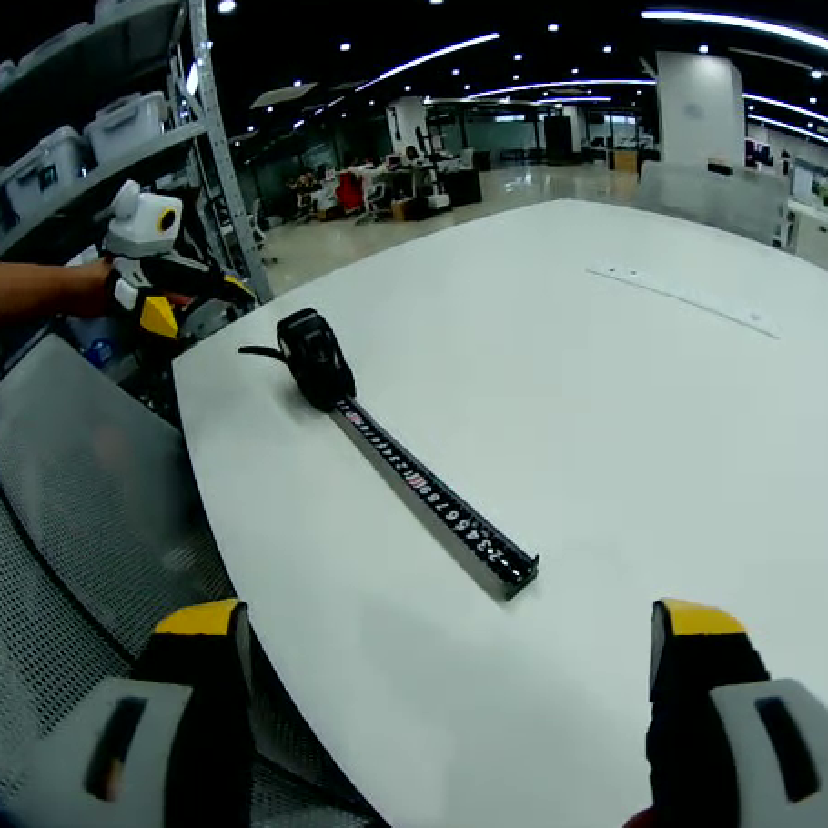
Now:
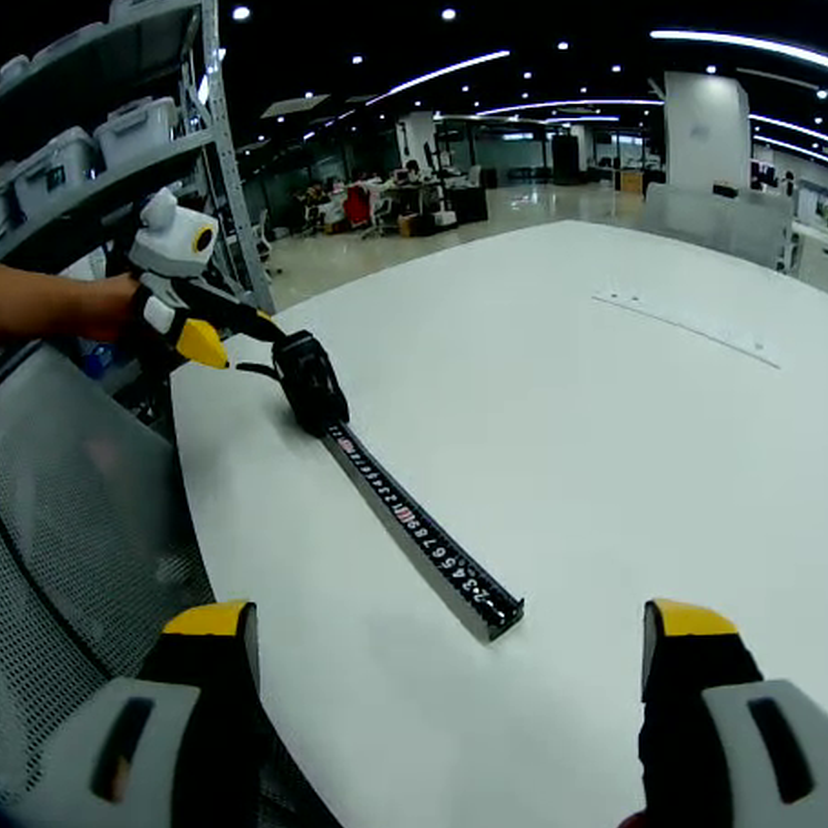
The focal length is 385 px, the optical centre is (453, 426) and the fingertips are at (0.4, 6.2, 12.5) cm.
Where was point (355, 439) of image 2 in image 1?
[363, 412]
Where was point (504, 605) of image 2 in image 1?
[519, 563]
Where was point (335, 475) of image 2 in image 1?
[345, 448]
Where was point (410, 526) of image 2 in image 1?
[422, 492]
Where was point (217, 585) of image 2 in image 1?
[229, 565]
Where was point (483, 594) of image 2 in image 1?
[497, 553]
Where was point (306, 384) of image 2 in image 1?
[313, 360]
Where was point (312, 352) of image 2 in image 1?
[318, 328]
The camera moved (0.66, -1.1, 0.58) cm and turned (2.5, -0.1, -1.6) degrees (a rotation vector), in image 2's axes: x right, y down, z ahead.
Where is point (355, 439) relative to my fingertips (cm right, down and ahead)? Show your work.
Same point in image 1: (363, 412)
Lens distortion: small
Without the rotation = (363, 412) rotated by (-2.5, 0.1, 1.6) degrees = (364, 426)
Disparity in y = 426 - 439 = -13 px
Pixels from centre = 426 - 426 = 0 px
Depth = (focal length · move down - pixels from centre · move ahead) / disparity = (385 · (-1.1) - 0 · 0.58) / (-13) = (-423.5 - 0) / (-13) = -423.5 / (-13) = 32.6 cm
Right of the camera = (x - centre x) · depth / focal length = (355 - 453) · 32.6 / 385 = -8.3 cm
Down from the camera = (y - centre y) · depth / focal length = (439 - 426) · 32.6 / 385 = 1.1 cm
Offset = (right, down, depth) - fingertips = (-8.3, 1.1, 32.6) - (0.4, 6.2, 12.5) = (-8.7, -5.1, 20.1) cm
Would closing now pinch that exact spot? no
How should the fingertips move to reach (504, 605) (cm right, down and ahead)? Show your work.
Same point in image 1: (519, 563)
Lens distortion: too large to triangulate
Depth ≈ 18.9 cm
Right of the camera ≈ 2.8 cm
Down from the camera ≈ 9.6 cm
Offset = (right, down, depth) - fingertips = (2.8, 9.6, 18.9) - (0.4, 6.2, 12.5) = (2.4, 3.4, 6.4) cm
Would closing now pinch that exact spot? no
